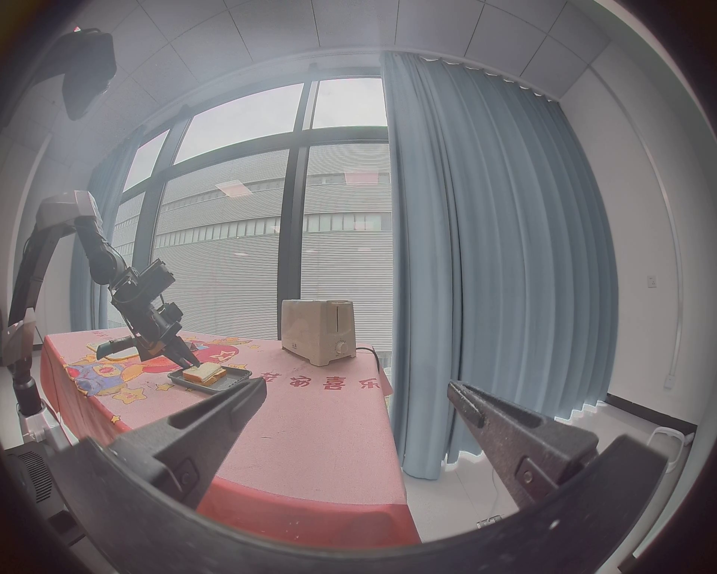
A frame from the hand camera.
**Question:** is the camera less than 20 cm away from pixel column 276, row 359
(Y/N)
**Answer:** N

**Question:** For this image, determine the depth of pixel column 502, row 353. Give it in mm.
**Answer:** 785 mm

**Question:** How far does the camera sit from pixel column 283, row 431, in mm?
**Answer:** 206 mm

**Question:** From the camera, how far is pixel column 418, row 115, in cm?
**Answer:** 78.8 cm

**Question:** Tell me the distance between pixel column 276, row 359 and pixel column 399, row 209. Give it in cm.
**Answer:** 76.4 cm

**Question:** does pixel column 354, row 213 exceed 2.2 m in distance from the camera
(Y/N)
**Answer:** N

